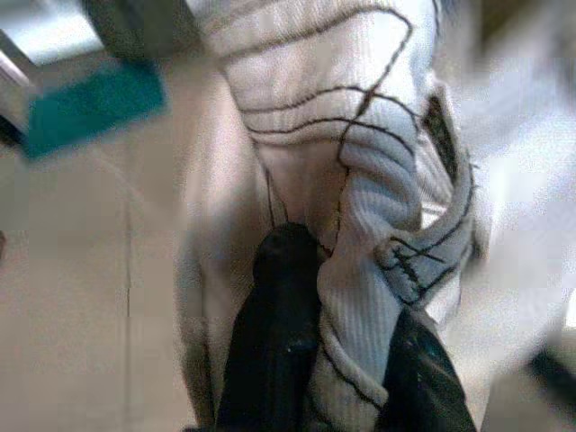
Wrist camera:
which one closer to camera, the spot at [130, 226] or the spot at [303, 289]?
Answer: the spot at [303, 289]
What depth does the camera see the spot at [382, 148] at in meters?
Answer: 0.063 meters
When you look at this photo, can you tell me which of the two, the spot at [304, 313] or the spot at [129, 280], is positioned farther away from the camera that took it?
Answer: the spot at [129, 280]
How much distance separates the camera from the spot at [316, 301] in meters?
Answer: 0.064 meters
